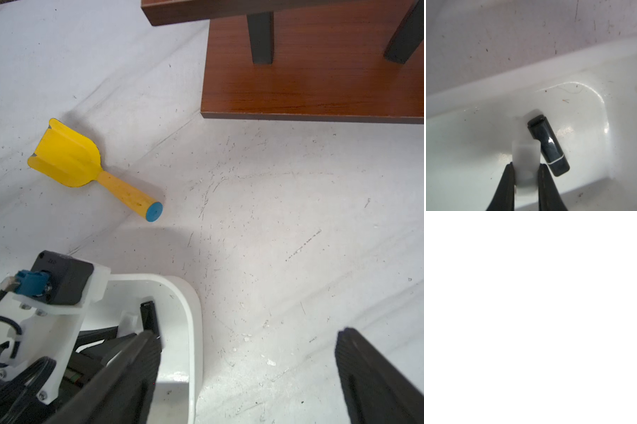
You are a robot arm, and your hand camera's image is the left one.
wrist-cam end effector alignment to the brown wooden stand at 387,73: right: 16.5 cm; up: 9.5 cm
distance from fingertips to the yellow scoop at 82,165: 34.2 cm
jaw tips to the brown wooden stand at 387,73 forward along the gripper's pointing direction: 25.5 cm
